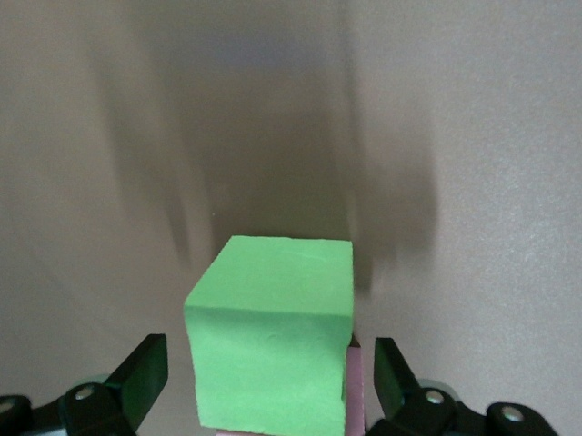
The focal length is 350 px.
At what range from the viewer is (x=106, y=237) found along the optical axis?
0.698ft

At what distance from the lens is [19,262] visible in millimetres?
243

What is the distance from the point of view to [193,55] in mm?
157

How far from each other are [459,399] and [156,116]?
212mm

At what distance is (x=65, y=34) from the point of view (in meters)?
0.171

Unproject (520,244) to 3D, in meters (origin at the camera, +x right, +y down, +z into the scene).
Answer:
(0.095, 0.010, 0.146)

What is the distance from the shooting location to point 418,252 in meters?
0.161

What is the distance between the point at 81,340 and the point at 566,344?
29.8 centimetres

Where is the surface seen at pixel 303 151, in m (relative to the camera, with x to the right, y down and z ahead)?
(0.004, -0.032, 0.159)

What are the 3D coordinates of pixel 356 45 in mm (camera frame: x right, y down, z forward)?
(24, -69, 137)

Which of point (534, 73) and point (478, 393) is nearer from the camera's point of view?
point (534, 73)

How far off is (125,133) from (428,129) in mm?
148

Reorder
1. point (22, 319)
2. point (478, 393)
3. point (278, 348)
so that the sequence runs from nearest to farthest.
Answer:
point (278, 348), point (478, 393), point (22, 319)

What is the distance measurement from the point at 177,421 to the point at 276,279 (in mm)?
195

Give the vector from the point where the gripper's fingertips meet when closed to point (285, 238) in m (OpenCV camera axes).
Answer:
(0.006, -0.054, 0.009)

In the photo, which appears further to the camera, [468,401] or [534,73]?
[468,401]

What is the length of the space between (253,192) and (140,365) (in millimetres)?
89

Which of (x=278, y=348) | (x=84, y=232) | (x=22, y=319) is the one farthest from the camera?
(x=22, y=319)

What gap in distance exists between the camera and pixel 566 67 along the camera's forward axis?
0.396 ft

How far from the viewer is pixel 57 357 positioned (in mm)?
273

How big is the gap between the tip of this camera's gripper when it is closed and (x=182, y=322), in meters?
0.083

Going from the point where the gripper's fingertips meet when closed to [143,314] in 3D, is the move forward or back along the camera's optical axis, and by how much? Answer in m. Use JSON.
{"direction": "forward", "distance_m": 0.065}

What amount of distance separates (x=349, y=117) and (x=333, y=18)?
0.038 m

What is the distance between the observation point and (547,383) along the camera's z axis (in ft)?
0.544

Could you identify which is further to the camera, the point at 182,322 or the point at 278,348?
the point at 182,322

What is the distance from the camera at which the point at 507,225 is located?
0.477ft

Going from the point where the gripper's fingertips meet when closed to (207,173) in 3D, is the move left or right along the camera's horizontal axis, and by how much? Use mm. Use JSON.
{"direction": "left", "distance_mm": 33}
